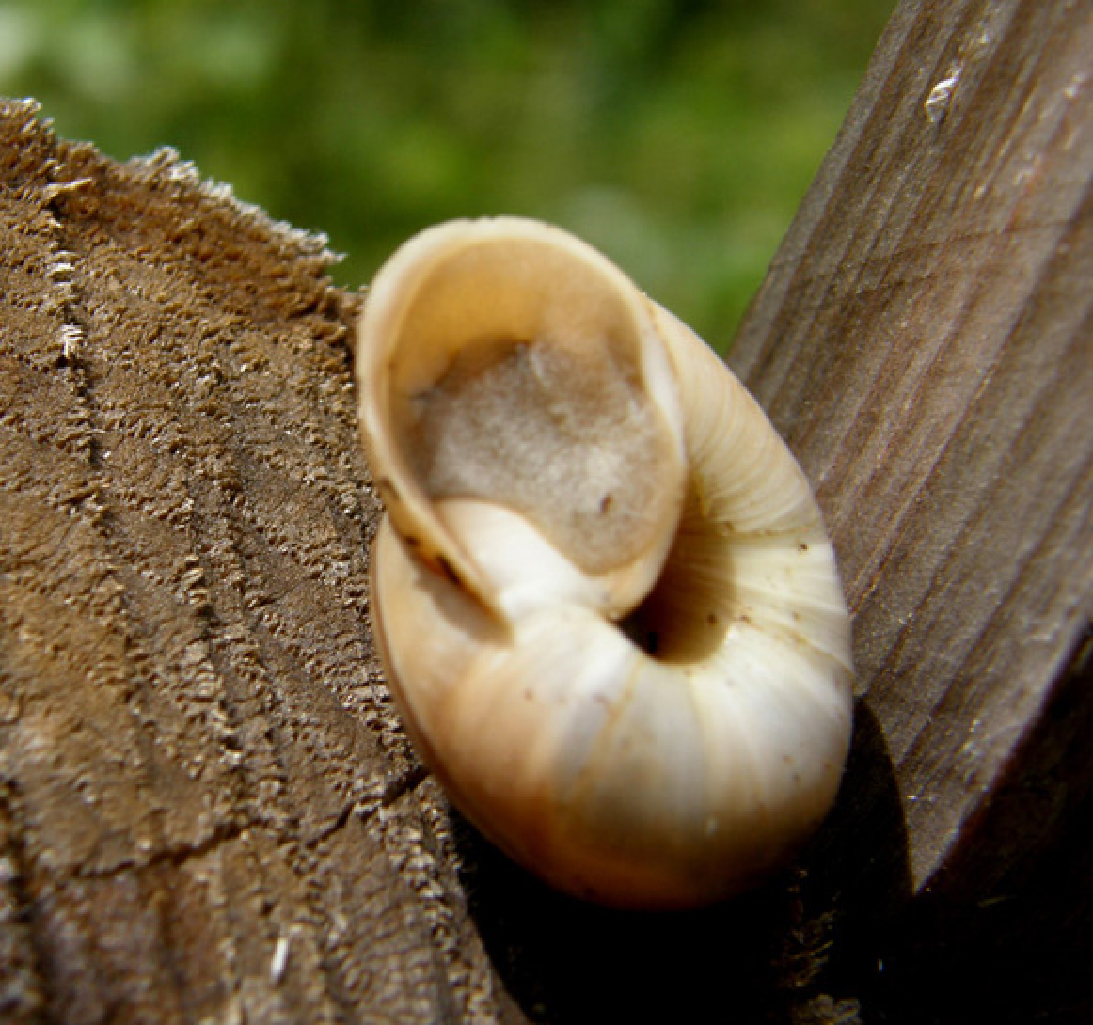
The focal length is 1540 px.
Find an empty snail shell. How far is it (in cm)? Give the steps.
Location: (593, 574)
Opposite edges: (452, 224), (723, 896)
Span in pixels = √((723 - 452)² + (896 - 224)²) = 725 px
Physical span ≈ 1.8 cm
Distance from the camera = focal length · physical span / span in pixels = 1540 · 1.8 / 725 = 3.8 cm
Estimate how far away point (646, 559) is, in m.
0.037
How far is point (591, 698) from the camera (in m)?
0.035
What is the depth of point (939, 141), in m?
0.043
